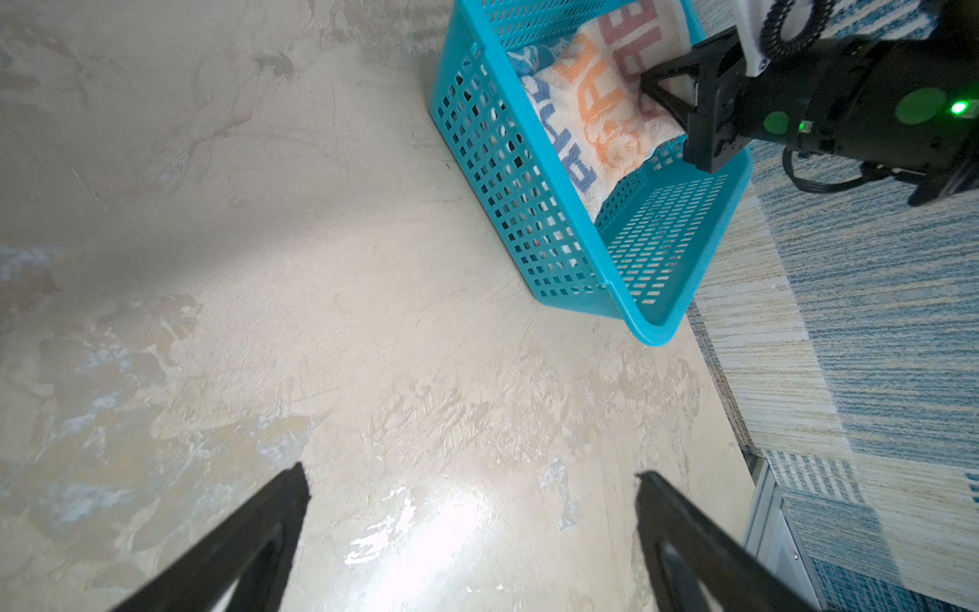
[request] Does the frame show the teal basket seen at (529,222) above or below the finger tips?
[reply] Above.
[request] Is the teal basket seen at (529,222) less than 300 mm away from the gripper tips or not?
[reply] Yes.
